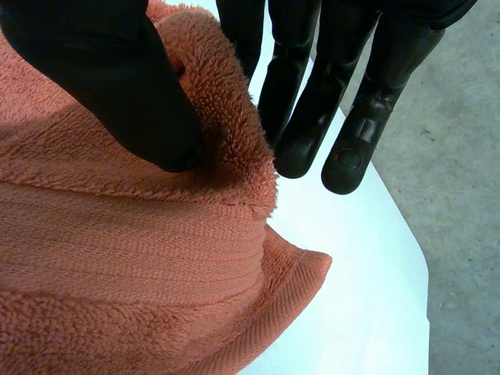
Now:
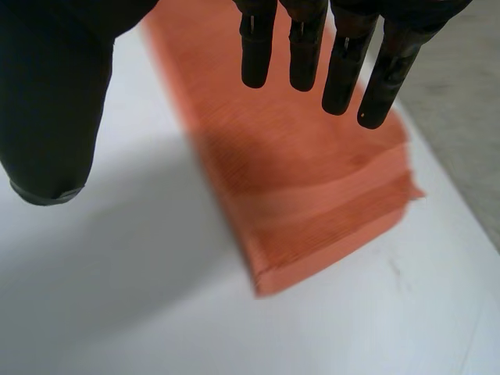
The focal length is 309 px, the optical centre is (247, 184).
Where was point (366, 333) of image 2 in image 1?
[265, 356]
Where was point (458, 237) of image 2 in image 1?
[363, 203]
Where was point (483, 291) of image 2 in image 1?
[383, 253]
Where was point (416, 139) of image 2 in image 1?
hidden
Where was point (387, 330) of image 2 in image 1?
[288, 342]
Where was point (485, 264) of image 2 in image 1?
[385, 224]
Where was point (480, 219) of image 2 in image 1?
[382, 179]
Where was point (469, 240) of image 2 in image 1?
[373, 203]
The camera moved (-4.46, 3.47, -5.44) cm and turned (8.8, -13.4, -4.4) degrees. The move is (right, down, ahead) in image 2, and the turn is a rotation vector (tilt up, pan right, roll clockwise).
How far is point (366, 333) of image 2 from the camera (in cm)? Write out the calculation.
Match in image 1: (265, 356)
Lens distortion: small
Corrected for the turn = (265, 356) rotated by (-8.8, 13.4, 4.4) degrees = (329, 438)
Shift in y = 438 - 333 = 105 px
Pixels from centre = 438 - 184 = 254 px
Depth = (focal length · move down - pixels from centre · move ahead) / shift = (309 · 3.47 - 254 · (-5.44)) / 105 = (1072.23 - (-1381.76)) / 105 = 2453.99 / 105 = 23.4 cm
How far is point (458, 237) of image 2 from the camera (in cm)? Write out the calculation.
Match in image 1: (363, 203)
Lens distortion: small
Corrected for the turn = (363, 203) rotated by (-8.8, 13.4, 4.4) degrees = (456, 271)
Shift in y = 271 - 237 = 34 px
Pixels from centre = 271 - 184 = 87 px
Depth = (focal length · move down - pixels from centre · move ahead) / shift = (309 · 3.47 - 87 · (-5.44)) / 34 = (1072.23 - (-473.28)) / 34 = 1545.51 / 34 = 45.5 cm
